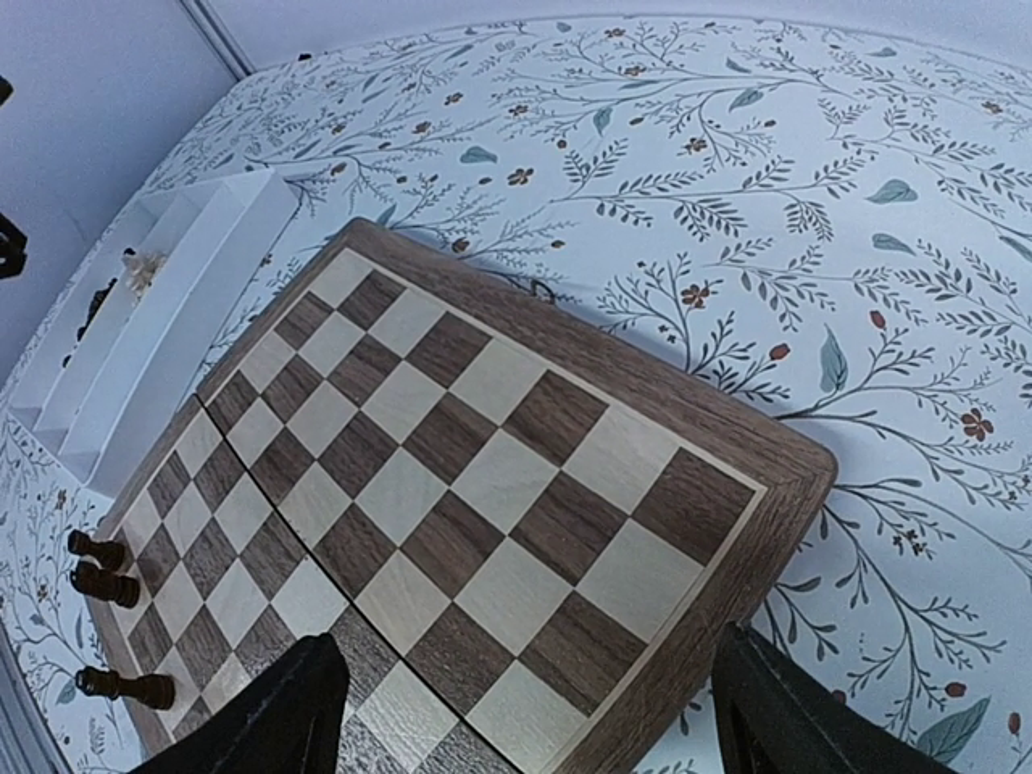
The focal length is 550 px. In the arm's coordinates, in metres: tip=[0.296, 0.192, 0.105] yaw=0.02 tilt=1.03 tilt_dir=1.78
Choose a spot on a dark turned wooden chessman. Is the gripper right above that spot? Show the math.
Dark turned wooden chessman: at (94, 581)
Going straight down, the gripper lands at: (597, 672)
Offset right in the image ≈ -0.234 m
Offset up in the image ≈ 0.024 m
Image right, in the arm's axes = (cos(yaw), sin(yaw)) = (cos(0.02), sin(0.02)) = (1.000, 0.020)
Image up, in the arm's axes = (-sin(yaw), cos(yaw)) = (-0.020, 1.000)
Move = offset right · image right + offset up · image up = -0.234 · (1.000, 0.020) + 0.024 · (-0.020, 1.000) = (-0.234, 0.019) m
Goal = tip + move = (0.296, 0.192) + (-0.234, 0.019) = (0.062, 0.211) m
Length of the move = √((-0.234)² + 0.019²) = 0.235 m
Lined up (within 0.02 m)? 0.235 ≥ 0.02, so no
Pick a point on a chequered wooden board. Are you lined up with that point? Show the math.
Chequered wooden board: at (392, 479)
Going straight down, the gripper lands at: (597, 672)
Offset right in the image ≈ -0.076 m
Offset up in the image ≈ 0.076 m
Image right, in the arm's axes = (cos(yaw), sin(yaw)) = (cos(0.02), sin(0.02)) = (1.000, 0.020)
Image up, in the arm's axes = (-sin(yaw), cos(yaw)) = (-0.020, 1.000)
Move = offset right · image right + offset up · image up = -0.076 · (1.000, 0.020) + 0.076 · (-0.020, 1.000) = (-0.078, 0.074) m
Goal = tip + move = (0.296, 0.192) + (-0.078, 0.074) = (0.218, 0.266) m
Length of the move = √((-0.078)² + 0.074²) = 0.108 m
Lined up (within 0.02 m)? 0.108 ≥ 0.02, so no
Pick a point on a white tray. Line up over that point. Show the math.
White tray: at (99, 410)
Going straight down, the gripper lands at: (597, 672)
Offset right in the image ≈ -0.353 m
Offset up in the image ≈ 0.158 m
Image right, in the arm's axes = (cos(yaw), sin(yaw)) = (cos(0.02), sin(0.02)) = (1.000, 0.020)
Image up, in the arm's axes = (-sin(yaw), cos(yaw)) = (-0.020, 1.000)
Move = offset right · image right + offset up · image up = -0.353 · (1.000, 0.020) + 0.158 · (-0.020, 1.000) = (-0.356, 0.151) m
Goal = tip + move = (0.296, 0.192) + (-0.356, 0.151) = (-0.060, 0.343) m
Length of the move = √((-0.356)² + 0.151²) = 0.387 m
Already lined up (within 0.02 m)? 0.387 ≥ 0.02, so no
